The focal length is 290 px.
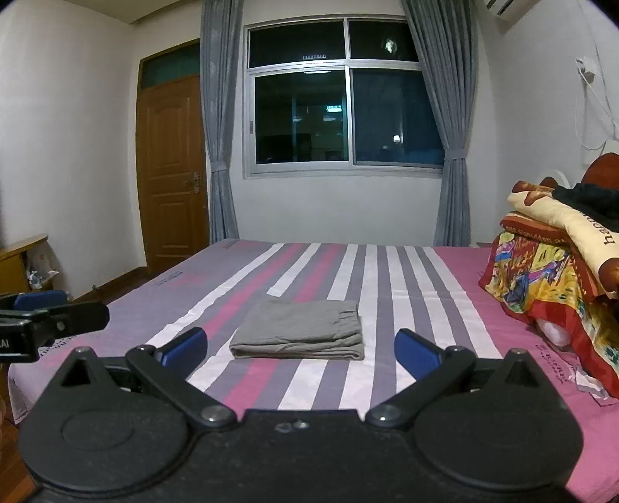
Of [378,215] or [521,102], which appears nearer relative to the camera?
[521,102]

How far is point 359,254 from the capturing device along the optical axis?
143.7cm

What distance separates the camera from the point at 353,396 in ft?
1.632

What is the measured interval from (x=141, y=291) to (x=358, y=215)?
5.804ft

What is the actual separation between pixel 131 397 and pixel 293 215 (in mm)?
2378

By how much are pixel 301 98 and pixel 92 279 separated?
251.5 centimetres

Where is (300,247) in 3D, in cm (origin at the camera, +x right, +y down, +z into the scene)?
(-2.2, -8.5, 158.9)

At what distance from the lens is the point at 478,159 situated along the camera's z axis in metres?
1.952

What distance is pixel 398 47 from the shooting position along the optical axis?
1.863 meters

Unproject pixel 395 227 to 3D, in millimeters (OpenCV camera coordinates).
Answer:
(757, -292, 2268)

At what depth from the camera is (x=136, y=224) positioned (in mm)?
2698

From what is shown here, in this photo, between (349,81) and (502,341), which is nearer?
(502,341)

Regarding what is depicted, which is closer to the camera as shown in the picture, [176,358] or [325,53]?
[176,358]

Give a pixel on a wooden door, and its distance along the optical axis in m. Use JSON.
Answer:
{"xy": [170, 174], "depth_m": 2.470}

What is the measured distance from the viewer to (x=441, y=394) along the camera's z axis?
0.208ft

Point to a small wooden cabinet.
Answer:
(23,259)

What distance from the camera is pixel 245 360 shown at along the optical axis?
2.002 ft

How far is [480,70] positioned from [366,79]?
1.055 meters

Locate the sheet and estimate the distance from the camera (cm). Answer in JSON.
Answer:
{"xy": [387, 271], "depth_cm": 116.3}

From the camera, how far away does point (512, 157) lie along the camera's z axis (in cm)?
162.8
